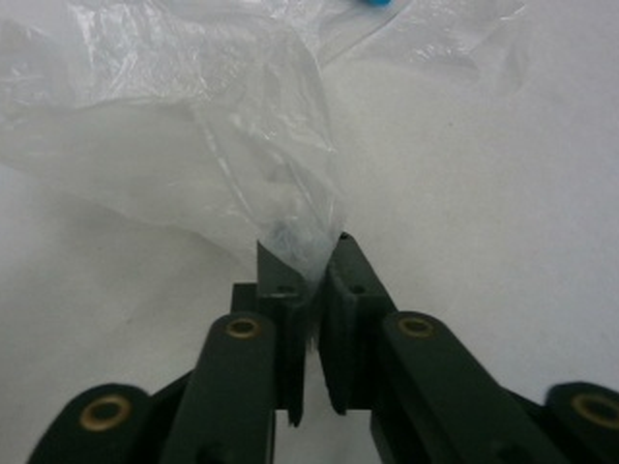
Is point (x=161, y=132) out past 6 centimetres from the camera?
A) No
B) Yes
B
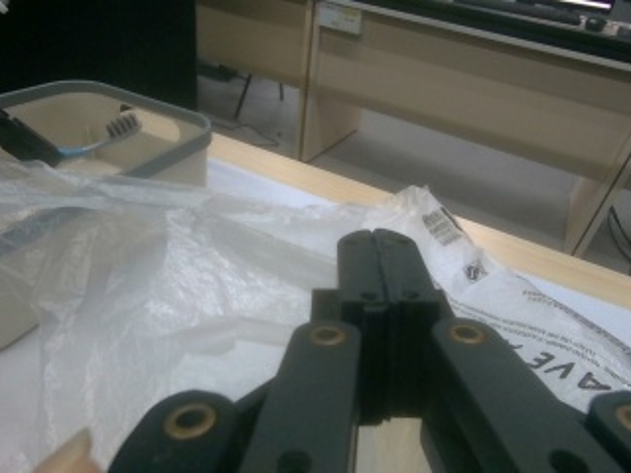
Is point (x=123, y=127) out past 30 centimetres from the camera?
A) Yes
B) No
A
